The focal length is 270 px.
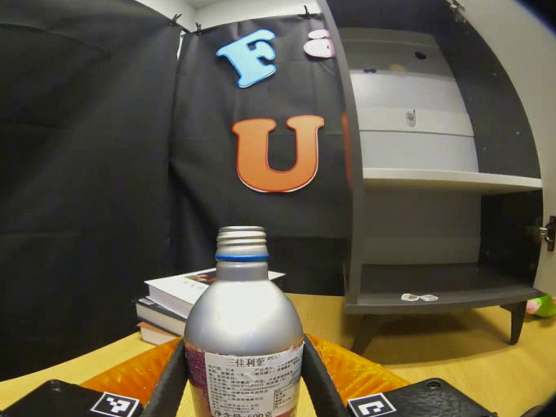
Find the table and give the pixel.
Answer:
[467,369]

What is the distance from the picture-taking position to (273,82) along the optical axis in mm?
871

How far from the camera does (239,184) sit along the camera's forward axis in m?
0.81

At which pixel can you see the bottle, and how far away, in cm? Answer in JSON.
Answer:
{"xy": [244, 352], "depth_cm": 8.8}

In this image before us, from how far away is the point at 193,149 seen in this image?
0.84m

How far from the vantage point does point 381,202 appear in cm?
53.5

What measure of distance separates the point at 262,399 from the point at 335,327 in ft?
1.51

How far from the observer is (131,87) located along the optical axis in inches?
29.11

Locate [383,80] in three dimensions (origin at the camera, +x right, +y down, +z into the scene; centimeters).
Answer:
(28.4, -38.2, 57.1)

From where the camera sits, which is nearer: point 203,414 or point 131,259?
point 203,414

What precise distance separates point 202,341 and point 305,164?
723 mm

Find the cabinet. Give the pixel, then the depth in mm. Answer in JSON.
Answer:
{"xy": [426, 173], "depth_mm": 291}

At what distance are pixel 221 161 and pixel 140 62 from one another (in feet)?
1.91

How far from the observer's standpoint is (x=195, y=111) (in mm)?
868

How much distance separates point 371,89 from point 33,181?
3.206 ft

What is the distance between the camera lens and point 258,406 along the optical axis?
3.35 inches

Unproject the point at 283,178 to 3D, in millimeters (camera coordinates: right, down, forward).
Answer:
(18, -103, 783)

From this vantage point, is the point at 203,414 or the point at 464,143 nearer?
the point at 203,414

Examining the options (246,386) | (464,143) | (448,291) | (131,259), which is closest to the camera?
(246,386)

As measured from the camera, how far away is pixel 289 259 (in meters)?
0.76
